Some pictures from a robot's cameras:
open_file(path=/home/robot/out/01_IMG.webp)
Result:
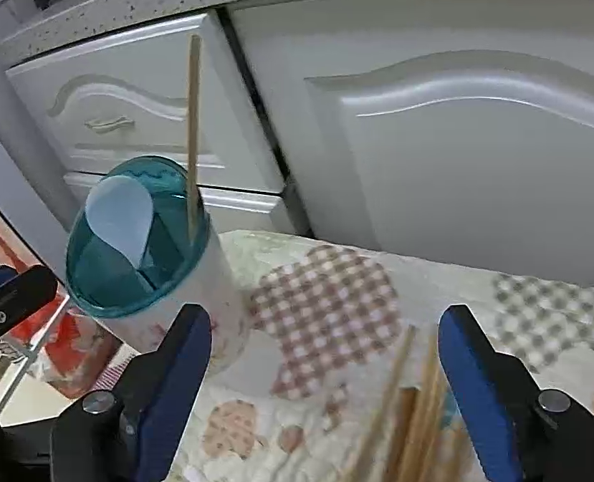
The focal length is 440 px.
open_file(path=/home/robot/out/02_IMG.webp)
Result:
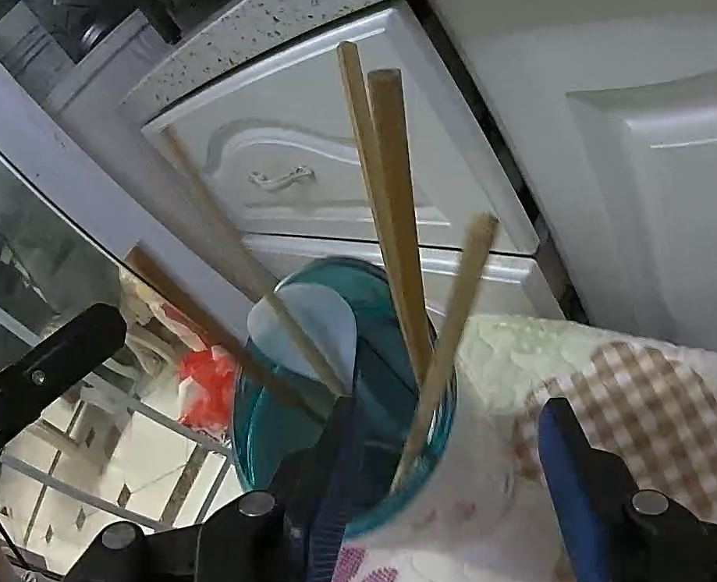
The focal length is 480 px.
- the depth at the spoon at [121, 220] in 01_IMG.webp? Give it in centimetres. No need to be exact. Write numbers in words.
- thirty-three centimetres
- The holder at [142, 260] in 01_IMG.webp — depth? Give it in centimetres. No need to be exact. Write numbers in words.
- thirty-four centimetres
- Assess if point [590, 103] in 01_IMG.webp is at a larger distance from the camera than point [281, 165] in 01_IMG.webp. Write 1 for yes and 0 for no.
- 0
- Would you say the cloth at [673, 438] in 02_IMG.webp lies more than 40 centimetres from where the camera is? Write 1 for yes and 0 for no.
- 0
